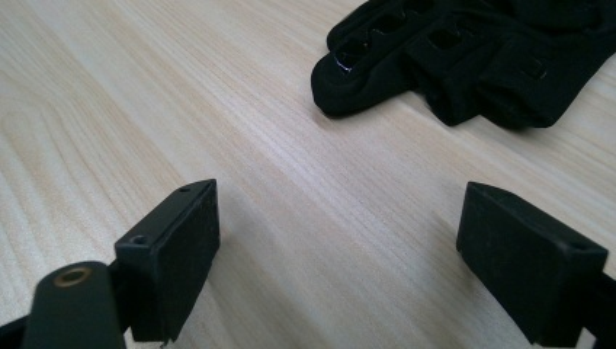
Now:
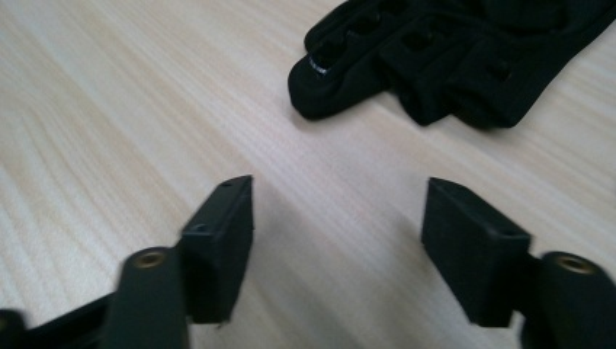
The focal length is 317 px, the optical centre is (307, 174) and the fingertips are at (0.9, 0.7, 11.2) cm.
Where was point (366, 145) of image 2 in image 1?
[392, 145]
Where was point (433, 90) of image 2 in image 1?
[463, 89]
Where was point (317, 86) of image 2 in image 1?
[341, 83]
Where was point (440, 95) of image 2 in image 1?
[471, 93]
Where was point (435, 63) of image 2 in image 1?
[464, 60]
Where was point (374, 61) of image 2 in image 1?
[400, 59]
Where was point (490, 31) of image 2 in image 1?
[521, 29]
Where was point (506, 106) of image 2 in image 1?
[542, 105]
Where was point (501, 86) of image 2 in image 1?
[536, 84]
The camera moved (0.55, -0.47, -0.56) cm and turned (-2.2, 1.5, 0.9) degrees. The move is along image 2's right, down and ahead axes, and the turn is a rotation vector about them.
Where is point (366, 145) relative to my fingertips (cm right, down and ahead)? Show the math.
Same point in image 1: (392, 145)
Lens distortion: small
Corrected for the turn = (392, 145) rotated by (2.2, -1.5, -0.9) degrees = (383, 132)
Parallax in x = 383 - 366 = 17 px
Pixels from centre = 383 - 307 = 76 px
Depth = (focal length · move right - pixels from centre · move ahead) / parallax = (317 · 0.55 - 76 · (-0.56)) / 17 = (174.35 - (-42.56)) / 17 = 216.91 / 17 = 12.8 cm
Right of the camera = (x - centre x) · depth / focal length = (366 - 307) · 12.8 / 317 = 2.4 cm
Down from the camera = (y - centre y) · depth / focal length = (145 - 174) · 12.8 / 317 = -1.2 cm
Offset = (right, down, depth) - fingertips = (2.4, -1.2, 12.8) - (0.9, 0.7, 11.2) = (1.5, -1.9, 1.6) cm
Between the fingers? no
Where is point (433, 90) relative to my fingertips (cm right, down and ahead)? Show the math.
Same point in image 1: (463, 89)
Lens distortion: small
Corrected for the turn = (463, 89) rotated by (2.2, -1.5, -0.9) degrees = (453, 75)
Parallax in x = 453 - 433 = 20 px
Pixels from centre = 453 - 307 = 146 px
Depth = (focal length · move right - pixels from centre · move ahead) / parallax = (317 · 0.55 - 146 · (-0.56)) / 20 = (174.35 - (-81.76)) / 20 = 256.11 / 20 = 12.8 cm
Right of the camera = (x - centre x) · depth / focal length = (433 - 307) · 12.8 / 317 = 5.1 cm
Down from the camera = (y - centre y) · depth / focal length = (90 - 174) · 12.8 / 317 = -3.4 cm
Offset = (right, down, depth) - fingertips = (5.1, -3.4, 12.8) - (0.9, 0.7, 11.2) = (4.2, -4.1, 1.6) cm
Between the fingers? no
